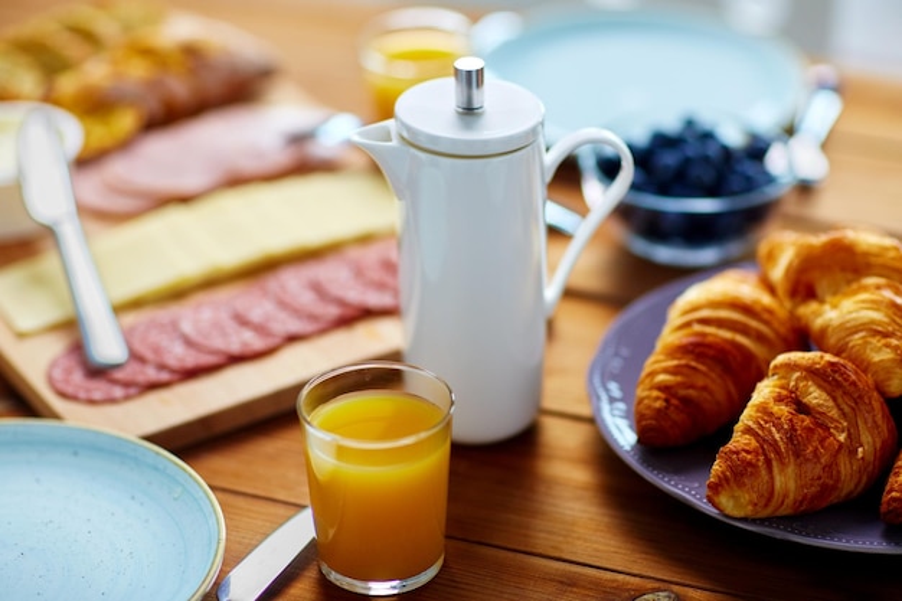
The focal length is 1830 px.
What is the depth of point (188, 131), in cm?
130.2
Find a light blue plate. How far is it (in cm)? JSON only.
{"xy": [646, 69], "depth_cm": 132.4}
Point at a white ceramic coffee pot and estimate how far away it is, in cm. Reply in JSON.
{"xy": [479, 238], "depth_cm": 93.3}
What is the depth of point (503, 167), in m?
0.918
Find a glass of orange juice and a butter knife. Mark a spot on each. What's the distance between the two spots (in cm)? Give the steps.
Glass of orange juice: pixel (378, 473), depth ≈ 85.9 cm
Butter knife: pixel (69, 235), depth ≈ 109.5 cm
Difference in the image plane ≈ 22.8 cm
Depth difference = 109.5 - 85.9 = 23.6 cm
Total distance = √(difference in the image plane² + depth difference²) = √(22.8² + 23.6²) = 32.8 cm
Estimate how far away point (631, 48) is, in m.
1.352
